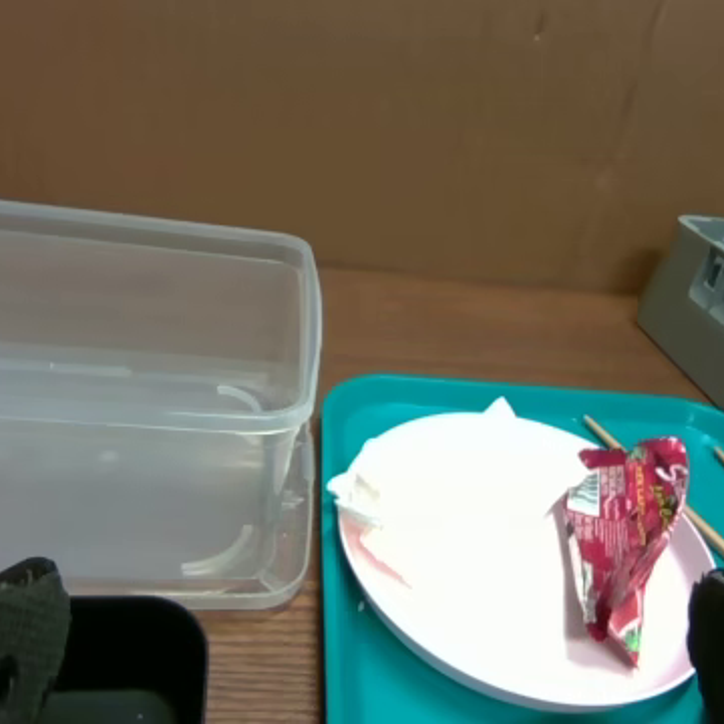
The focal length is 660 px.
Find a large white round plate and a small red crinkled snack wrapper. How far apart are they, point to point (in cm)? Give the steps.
Large white round plate: at (493, 630), depth ~ 28.7 cm
Small red crinkled snack wrapper: at (624, 505), depth ~ 33.7 cm
Offset in the image plane ~ 8.8 cm
Depth offset = 33.7 - 28.7 = 5.0 cm
Straight-line distance = sqrt(offset in the image plane**2 + depth offset**2) = sqrt(8.8**2 + 5.0**2) = 10.1 cm
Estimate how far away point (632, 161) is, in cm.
60.3
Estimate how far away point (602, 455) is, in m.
0.371
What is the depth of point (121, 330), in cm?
39.7
